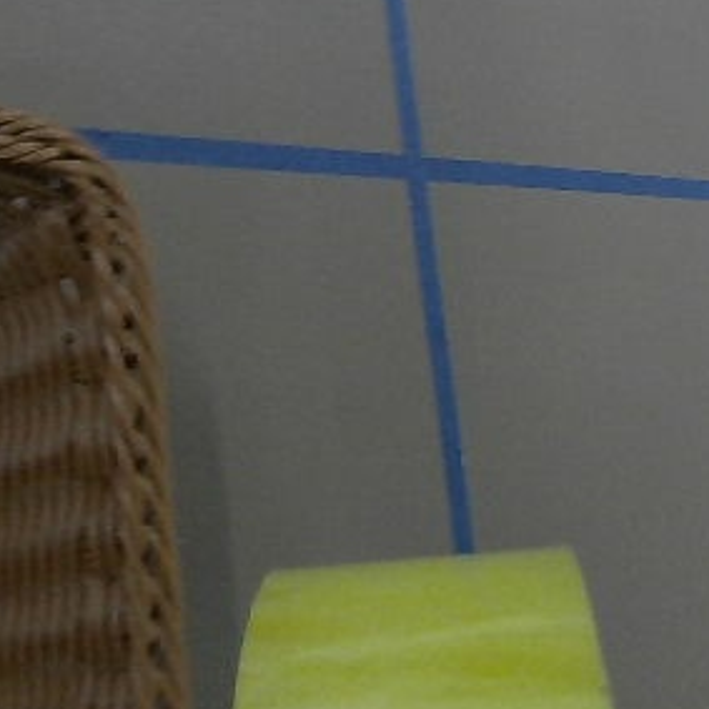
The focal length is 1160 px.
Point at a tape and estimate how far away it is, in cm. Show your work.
Location: (417, 682)
Edges: (239, 678), (605, 678)
Size in the image = 605 − 239 = 366 px
Real size ≈ 4.9 cm
Distance = focal length × real size ÷ size in the image = 1160 × 4.9 ÷ 366 = 15.5 cm
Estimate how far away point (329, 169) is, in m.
0.42
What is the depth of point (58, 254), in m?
0.30
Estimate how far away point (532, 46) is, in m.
0.50
